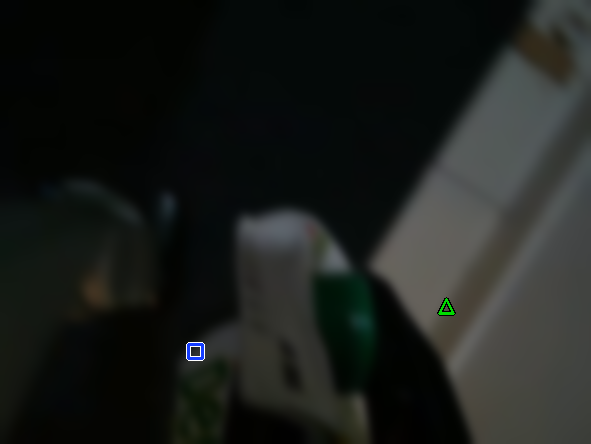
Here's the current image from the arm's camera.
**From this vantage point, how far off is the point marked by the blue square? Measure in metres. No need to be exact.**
Maybe 0.08 meters.

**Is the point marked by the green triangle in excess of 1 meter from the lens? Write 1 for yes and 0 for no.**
0

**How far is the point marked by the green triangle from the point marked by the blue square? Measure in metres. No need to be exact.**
About 0.71 meters.

